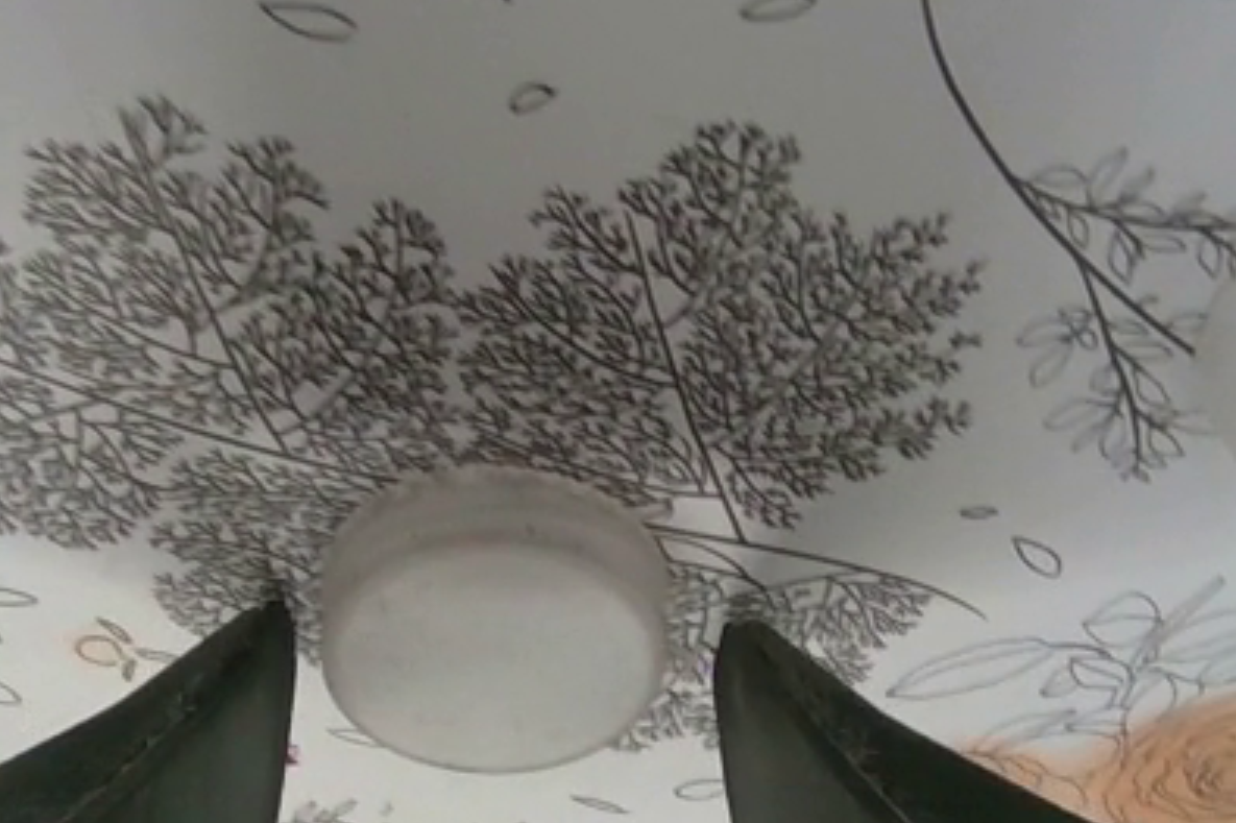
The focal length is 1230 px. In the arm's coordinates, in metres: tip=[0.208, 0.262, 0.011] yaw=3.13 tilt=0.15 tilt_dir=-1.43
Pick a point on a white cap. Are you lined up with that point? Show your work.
White cap: pixel (492, 596)
Spot straight below the gripper: (501, 638)
Error right in the image ≈ 0.000 m
Error up in the image ≈ 0.016 m
Image right, in the arm's axes = (cos(yaw), sin(yaw)) = (cos(3.13), sin(3.13)) = (-1.000, 0.012)
Image up, in the arm's axes = (-sin(yaw), cos(yaw)) = (-0.012, -1.000)
Move = error right × image right + error up × image up = 0.000 × (-1.000, 0.012) + 0.016 × (-0.012, -1.000) = (0.000, -0.016) m
Target = tip + move = (0.208, 0.262) + (0.000, -0.016) = (0.208, 0.246) m
Length of the move = √(0.000² + (-0.016)²) = 0.016 m
Lined up (within 0.02 m)? 0.016 < 0.02, so yes
